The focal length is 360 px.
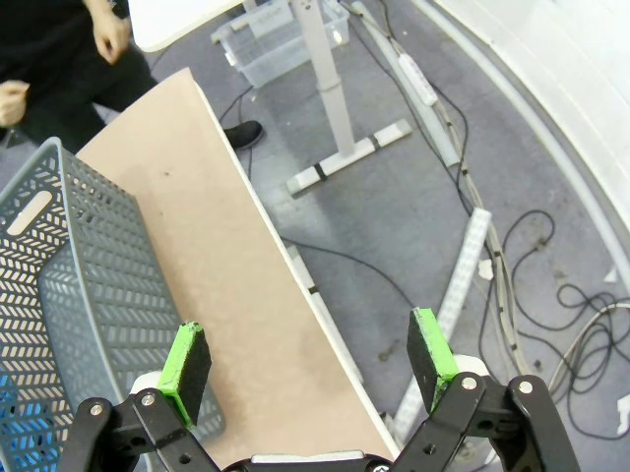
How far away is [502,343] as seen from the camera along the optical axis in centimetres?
104.5

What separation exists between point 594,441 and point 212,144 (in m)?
1.483

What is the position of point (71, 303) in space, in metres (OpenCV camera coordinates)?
(-0.288, 0.067, 0.350)

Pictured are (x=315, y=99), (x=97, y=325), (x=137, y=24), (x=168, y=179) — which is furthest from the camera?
(x=315, y=99)

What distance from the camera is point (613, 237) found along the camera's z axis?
99.9cm

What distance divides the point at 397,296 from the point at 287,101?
0.892 meters

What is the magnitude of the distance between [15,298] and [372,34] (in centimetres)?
160.3

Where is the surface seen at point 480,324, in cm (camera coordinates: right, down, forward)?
(54.8, 25.7, 107.7)

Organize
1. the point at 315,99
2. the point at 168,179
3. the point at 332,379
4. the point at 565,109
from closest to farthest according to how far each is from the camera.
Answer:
1. the point at 332,379
2. the point at 168,179
3. the point at 565,109
4. the point at 315,99

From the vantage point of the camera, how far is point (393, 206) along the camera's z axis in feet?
3.993

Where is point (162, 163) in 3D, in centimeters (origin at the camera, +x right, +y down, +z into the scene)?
(-16.7, -9.1, 36.1)

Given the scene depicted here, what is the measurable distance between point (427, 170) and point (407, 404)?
0.802m

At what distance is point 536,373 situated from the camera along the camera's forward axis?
39.13 inches

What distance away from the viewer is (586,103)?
0.872 meters

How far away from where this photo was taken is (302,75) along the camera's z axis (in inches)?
55.76

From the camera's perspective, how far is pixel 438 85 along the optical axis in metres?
1.279

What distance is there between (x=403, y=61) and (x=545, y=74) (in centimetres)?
57.1

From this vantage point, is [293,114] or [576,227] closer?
[576,227]

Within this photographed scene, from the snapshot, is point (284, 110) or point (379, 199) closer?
point (379, 199)

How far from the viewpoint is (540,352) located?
3.289ft

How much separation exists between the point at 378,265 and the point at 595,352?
0.873m

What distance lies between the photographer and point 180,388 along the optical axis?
97 mm

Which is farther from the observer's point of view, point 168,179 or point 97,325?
point 168,179
